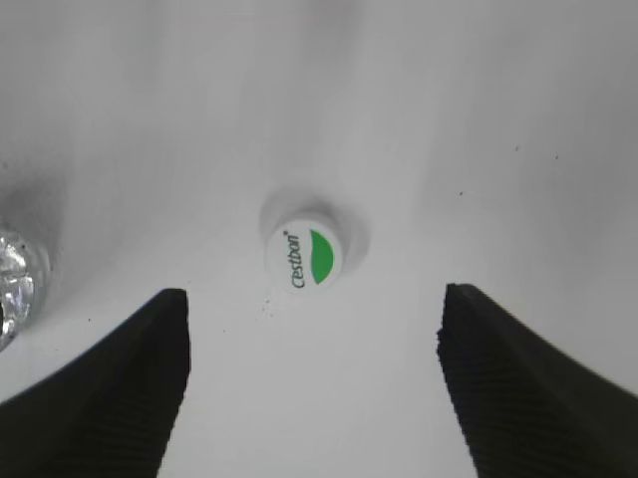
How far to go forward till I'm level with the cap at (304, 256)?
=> Approx. 7.0cm
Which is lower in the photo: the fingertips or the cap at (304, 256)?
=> The fingertips
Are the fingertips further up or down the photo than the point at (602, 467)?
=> Up
